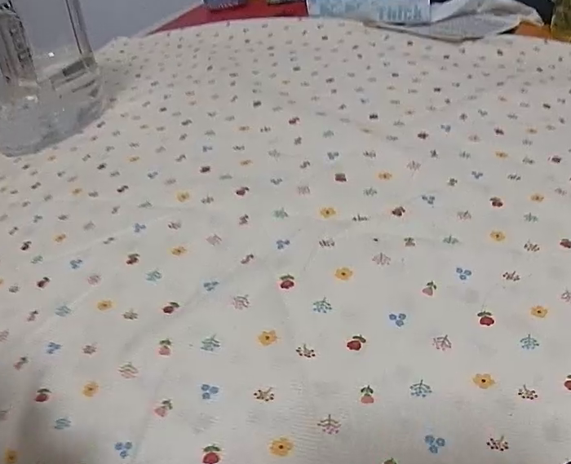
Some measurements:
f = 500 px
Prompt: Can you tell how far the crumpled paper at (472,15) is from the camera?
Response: Roughly 55 centimeters

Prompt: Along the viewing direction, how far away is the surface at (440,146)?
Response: Roughly 31 centimeters

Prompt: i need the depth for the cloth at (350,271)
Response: Roughly 23 centimeters

